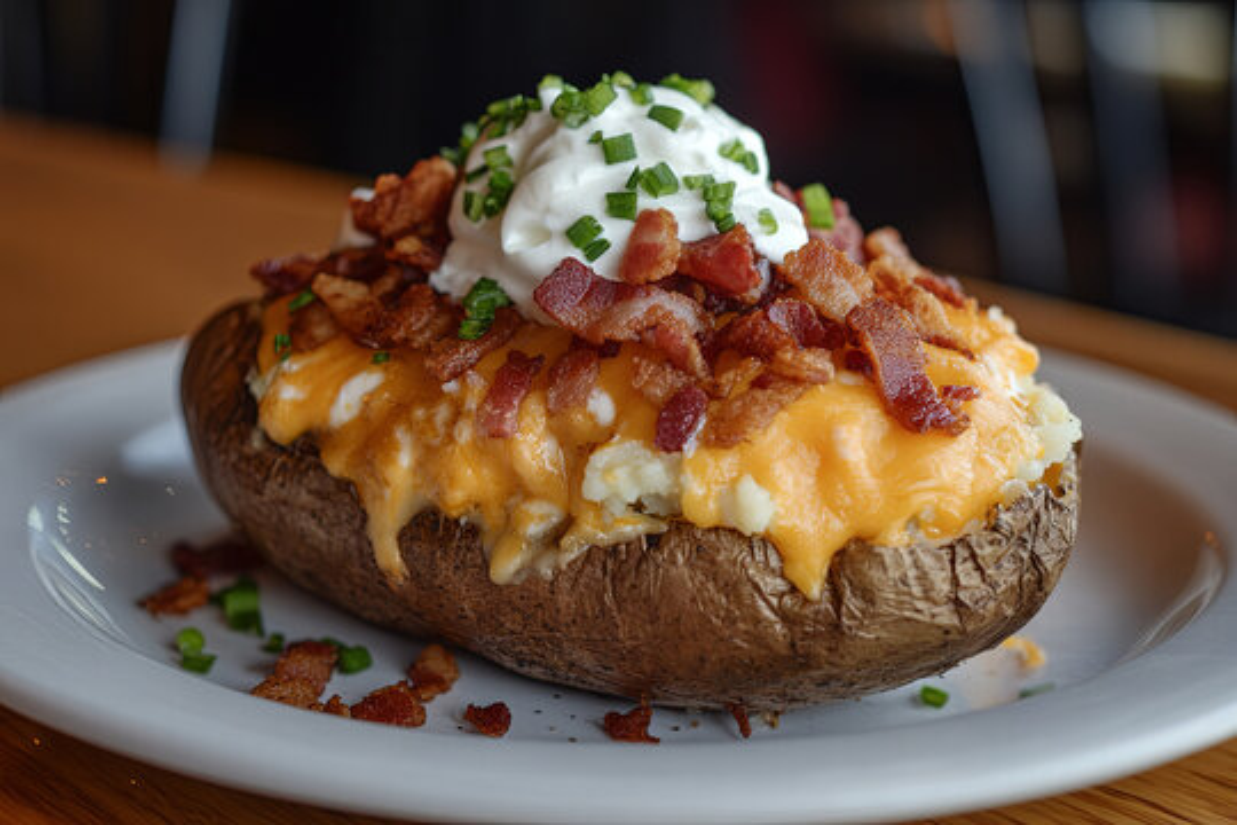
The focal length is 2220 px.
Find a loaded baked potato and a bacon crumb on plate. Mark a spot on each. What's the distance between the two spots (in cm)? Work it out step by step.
Loaded baked potato: pixel (637, 420), depth ≈ 31.6 cm
Bacon crumb on plate: pixel (298, 674), depth ≈ 33.8 cm
Difference in the image plane ≈ 6.4 cm
Depth difference = 33.8 - 31.6 = 2.2 cm
Distance = √(difference in the image plane² + depth difference²) = √(6.4² + 2.2²) = 6.8 cm
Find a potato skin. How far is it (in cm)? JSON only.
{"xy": [635, 585], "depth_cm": 31.7}
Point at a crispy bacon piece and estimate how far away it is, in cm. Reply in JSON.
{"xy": [624, 312], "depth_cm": 32.1}
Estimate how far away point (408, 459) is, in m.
0.332
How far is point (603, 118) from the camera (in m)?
0.340
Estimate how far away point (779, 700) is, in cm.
32.3
